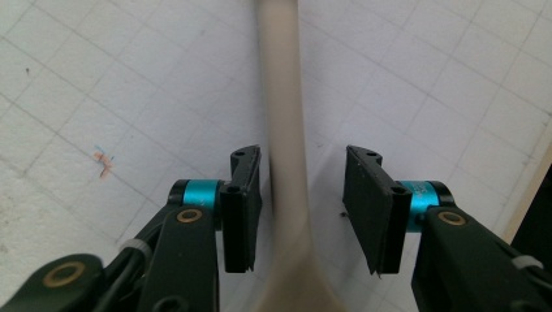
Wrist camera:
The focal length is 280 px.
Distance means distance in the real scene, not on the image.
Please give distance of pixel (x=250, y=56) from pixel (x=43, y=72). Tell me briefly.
Straight line: 89 mm.

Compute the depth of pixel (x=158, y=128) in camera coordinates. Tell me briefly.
That's 116 mm.

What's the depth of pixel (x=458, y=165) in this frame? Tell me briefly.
The depth is 113 mm.

